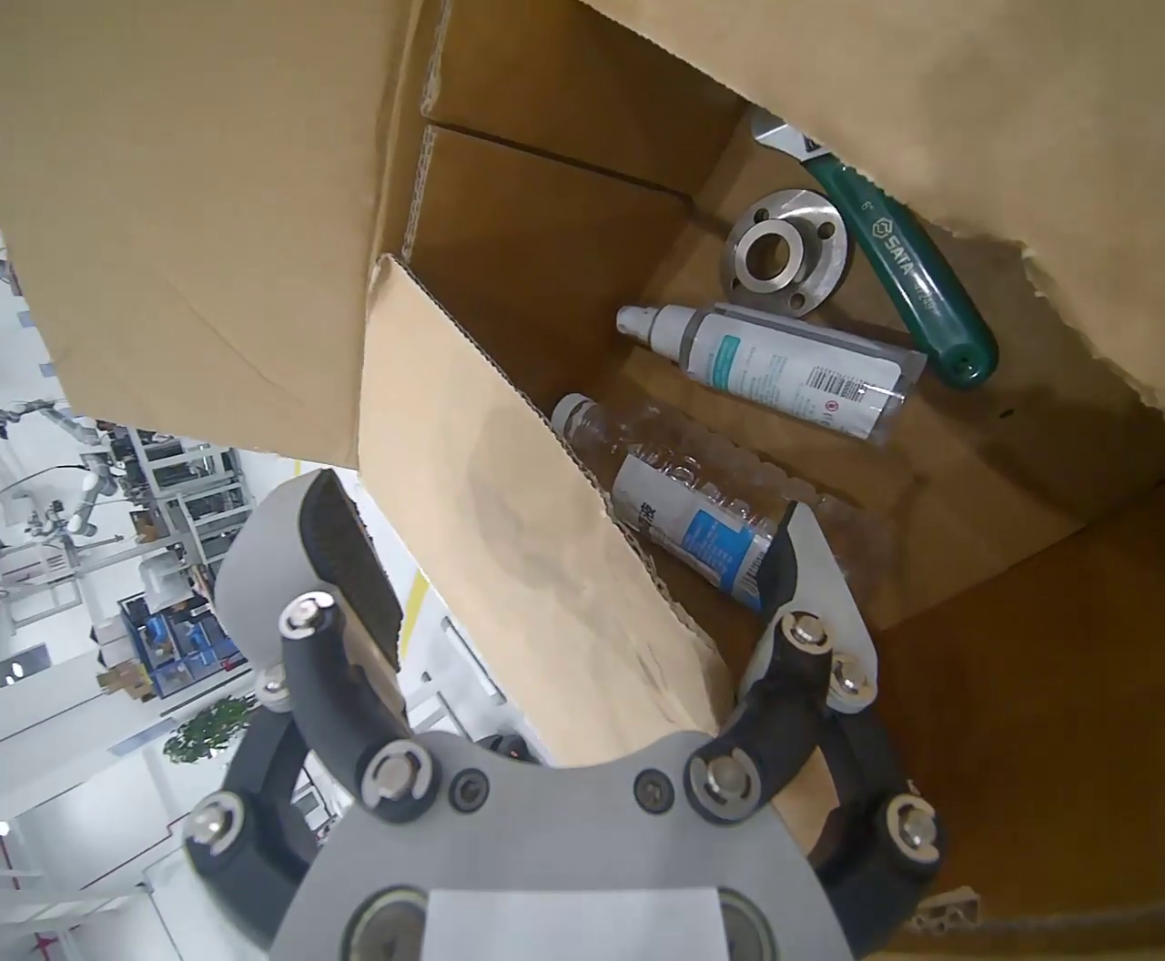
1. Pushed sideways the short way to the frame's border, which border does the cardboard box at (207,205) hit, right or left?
Left.
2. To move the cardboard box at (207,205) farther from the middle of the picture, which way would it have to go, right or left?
Left.
